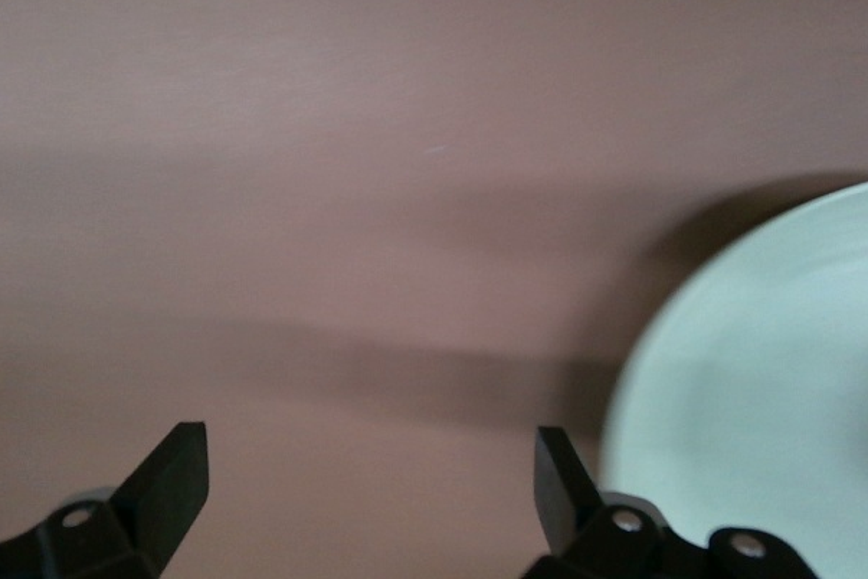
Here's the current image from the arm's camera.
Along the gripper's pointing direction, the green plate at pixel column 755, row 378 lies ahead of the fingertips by 5.7 cm.
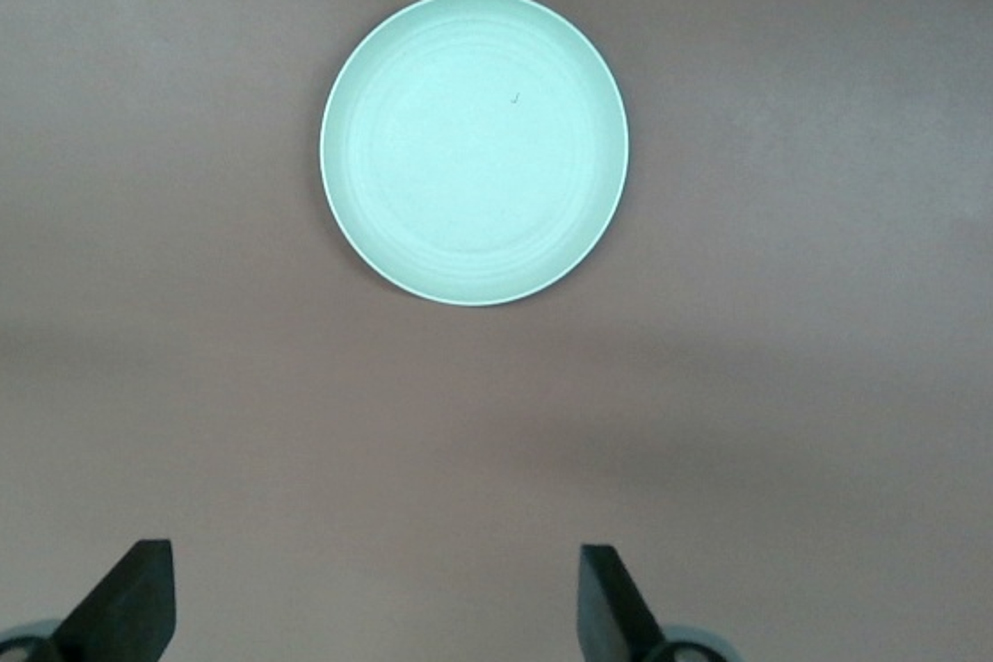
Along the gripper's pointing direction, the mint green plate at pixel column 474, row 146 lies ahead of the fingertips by 37.3 cm.
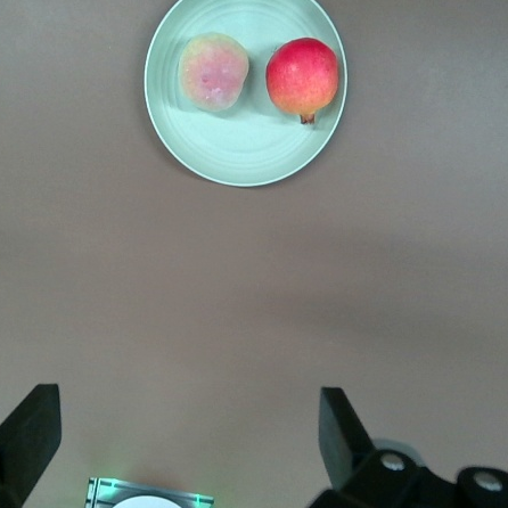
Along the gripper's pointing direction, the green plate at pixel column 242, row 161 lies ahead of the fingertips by 37.8 cm.
